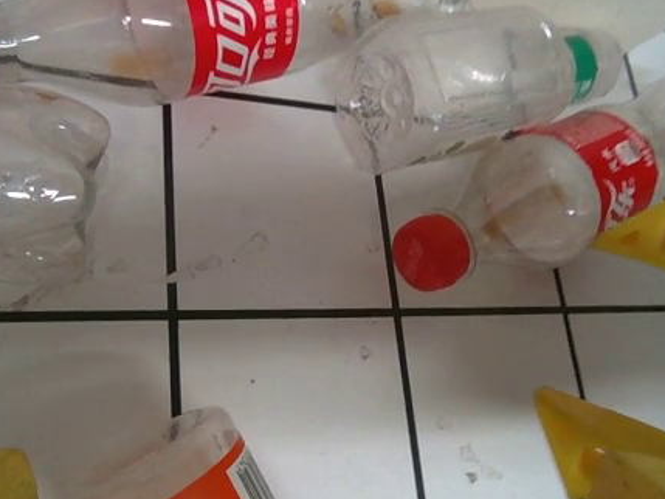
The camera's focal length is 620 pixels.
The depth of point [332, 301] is 26.4 cm.
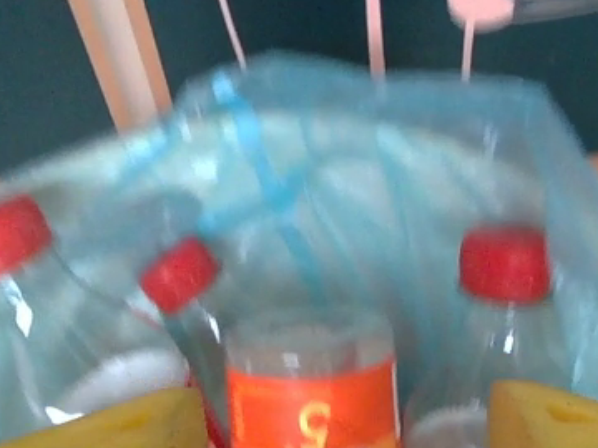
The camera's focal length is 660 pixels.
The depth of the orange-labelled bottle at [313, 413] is 20.0 cm.
